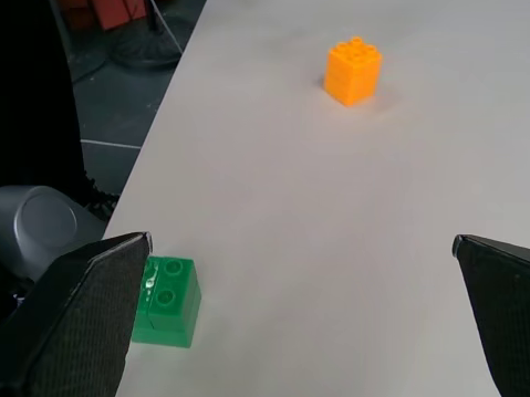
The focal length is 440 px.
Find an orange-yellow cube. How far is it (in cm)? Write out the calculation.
Position in the image: (354, 60)
Edge pixels: (347, 105), (358, 36)
Apparent size = √((358 - 347)² + (105 - 36)²) = 70 px
Real size ≈ 5.6 cm
Distance = focal length × real size / apparent size = 440 × 5.6 / 70 = 35.2 cm
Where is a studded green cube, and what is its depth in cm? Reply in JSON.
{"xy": [169, 294], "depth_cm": 20.7}
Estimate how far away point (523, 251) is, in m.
0.087
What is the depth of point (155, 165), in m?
0.336
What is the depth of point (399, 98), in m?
0.375
